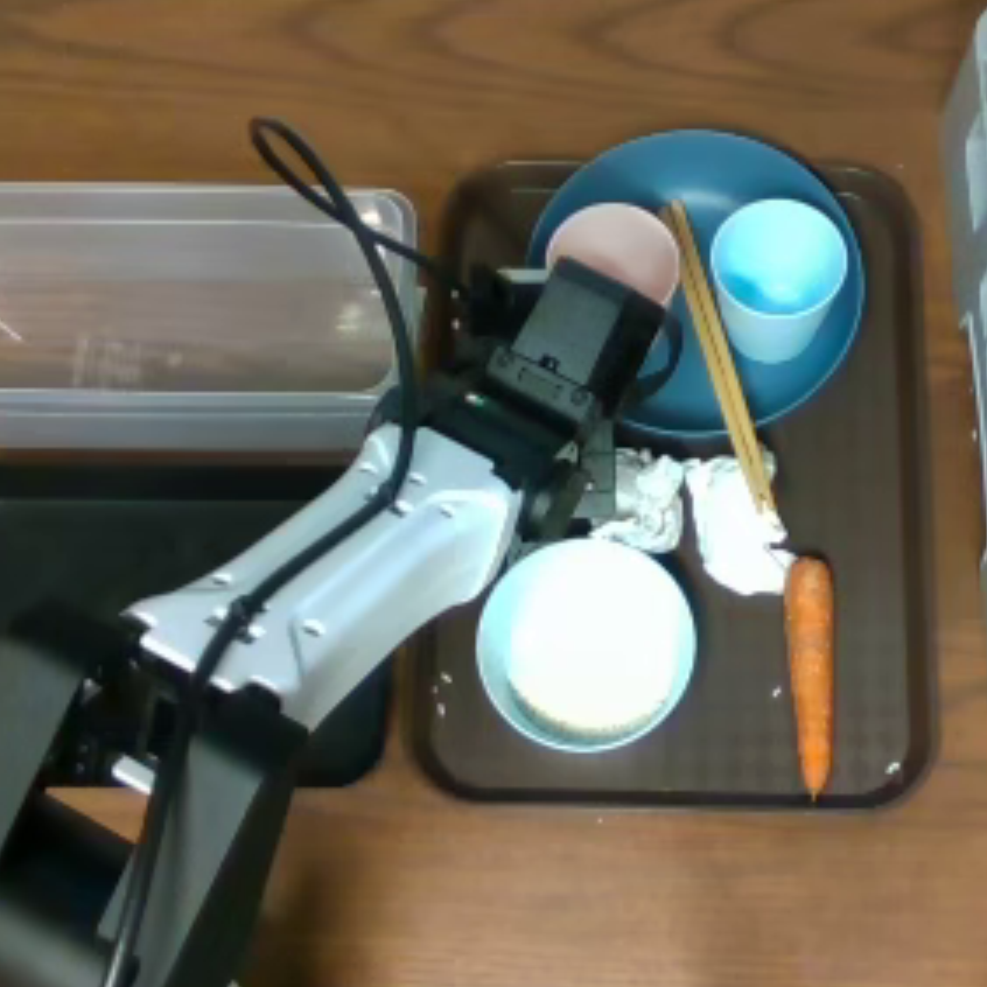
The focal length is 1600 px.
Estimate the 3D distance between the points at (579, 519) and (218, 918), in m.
0.388
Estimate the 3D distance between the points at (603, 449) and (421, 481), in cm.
23.8
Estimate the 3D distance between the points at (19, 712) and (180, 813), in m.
0.056
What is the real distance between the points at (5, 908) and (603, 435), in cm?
42.3
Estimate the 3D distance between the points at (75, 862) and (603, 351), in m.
0.324
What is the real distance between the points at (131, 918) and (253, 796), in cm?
5.1
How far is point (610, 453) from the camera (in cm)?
81.9
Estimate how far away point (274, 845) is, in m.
0.475
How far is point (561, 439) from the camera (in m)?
0.647
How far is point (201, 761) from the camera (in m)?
0.443
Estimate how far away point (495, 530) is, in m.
0.605
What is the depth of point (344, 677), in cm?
53.4
